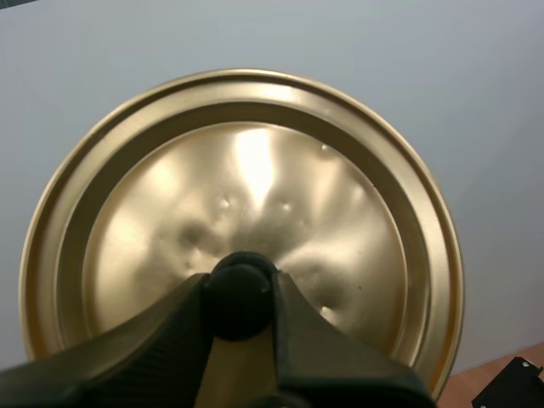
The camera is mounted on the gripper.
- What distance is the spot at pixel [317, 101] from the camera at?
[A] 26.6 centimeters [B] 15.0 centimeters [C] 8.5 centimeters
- [B]
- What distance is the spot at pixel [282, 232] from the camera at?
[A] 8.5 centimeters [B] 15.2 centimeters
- [B]
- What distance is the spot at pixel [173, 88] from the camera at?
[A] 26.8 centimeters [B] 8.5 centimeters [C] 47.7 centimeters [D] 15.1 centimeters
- [D]
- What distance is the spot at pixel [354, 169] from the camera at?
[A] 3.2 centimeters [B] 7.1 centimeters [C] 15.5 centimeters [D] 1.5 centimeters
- [C]
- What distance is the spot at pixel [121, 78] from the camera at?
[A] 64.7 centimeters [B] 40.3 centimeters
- [B]
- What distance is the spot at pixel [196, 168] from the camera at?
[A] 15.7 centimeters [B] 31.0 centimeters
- [A]
